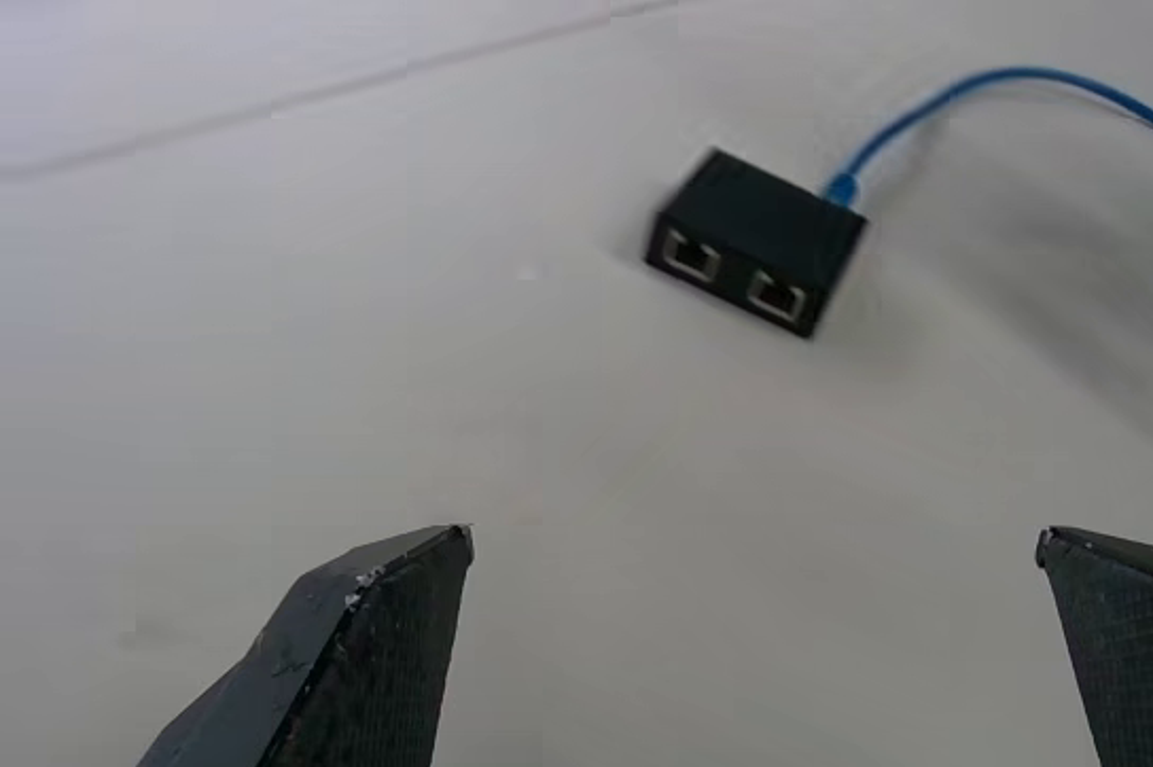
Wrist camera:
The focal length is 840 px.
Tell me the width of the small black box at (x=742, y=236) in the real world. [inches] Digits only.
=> 2.0
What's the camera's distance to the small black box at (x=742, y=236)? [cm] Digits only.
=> 23.0
